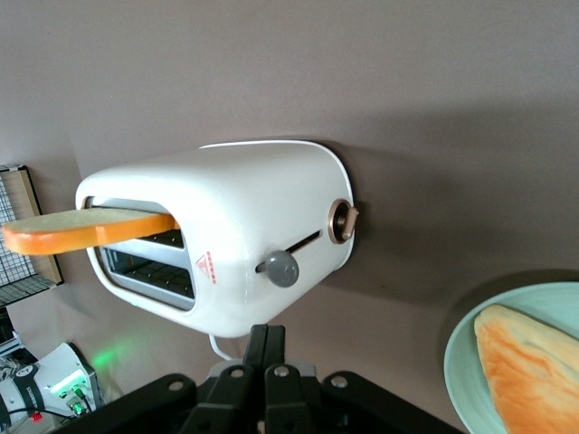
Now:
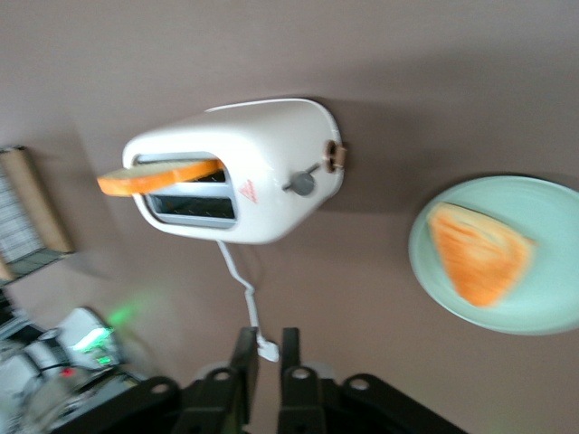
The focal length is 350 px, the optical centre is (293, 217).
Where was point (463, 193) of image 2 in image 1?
[530, 297]
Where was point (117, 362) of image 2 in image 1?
[94, 409]
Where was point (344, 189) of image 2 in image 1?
[354, 261]
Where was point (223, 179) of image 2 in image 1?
[182, 243]
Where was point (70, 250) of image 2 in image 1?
[59, 280]
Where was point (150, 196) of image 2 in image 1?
[104, 249]
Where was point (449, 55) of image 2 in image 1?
[520, 97]
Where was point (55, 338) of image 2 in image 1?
[33, 376]
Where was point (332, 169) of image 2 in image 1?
[340, 239]
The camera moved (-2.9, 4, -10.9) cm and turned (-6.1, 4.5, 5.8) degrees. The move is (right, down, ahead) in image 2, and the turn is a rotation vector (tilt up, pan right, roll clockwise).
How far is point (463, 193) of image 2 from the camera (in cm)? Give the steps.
In image 1: (530, 297)
Lens distortion: small
With the camera's turn undone = (530, 297) rotated by (6.1, -4.5, -5.8) degrees = (493, 234)
Disparity in y = 234 - 193 = 41 px
Pixels from centre = 234 - 217 = 17 px
Depth = (focal length × move down - pixels from centre × move ahead) / disparity = (350 × 4 - 17 × (-10.9)) / 41 = (1400 - (-185.3)) / 41 = 1585.3 / 41 = 38.7 cm
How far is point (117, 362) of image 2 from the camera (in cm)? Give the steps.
In image 1: (94, 409)
Lens distortion: small
With the camera's turn undone = (94, 409) rotated by (6.1, -4.5, -5.8) degrees = (87, 390)
Disparity in x = 87 - 117 = -30 px
Pixels from centre = 87 - 293 = -206 px
Depth = (focal length × move right - pixels from centre × move ahead) / disparity = (350 × (-2.9) - (-206) × (-10.9)) / (-30) = (-1015 - 2245.4) / (-30) = -3260.4 / (-30) = 108.7 cm
